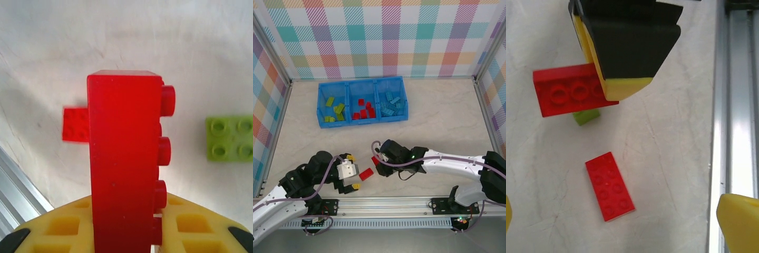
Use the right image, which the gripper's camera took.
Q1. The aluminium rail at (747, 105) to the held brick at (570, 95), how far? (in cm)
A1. 20.7 centimeters.

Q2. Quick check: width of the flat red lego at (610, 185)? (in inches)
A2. 1.2 inches.

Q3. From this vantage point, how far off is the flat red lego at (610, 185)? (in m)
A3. 0.208 meters.

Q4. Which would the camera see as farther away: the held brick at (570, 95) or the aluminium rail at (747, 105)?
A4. The aluminium rail.

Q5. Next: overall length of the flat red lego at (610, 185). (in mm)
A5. 63 millimeters.

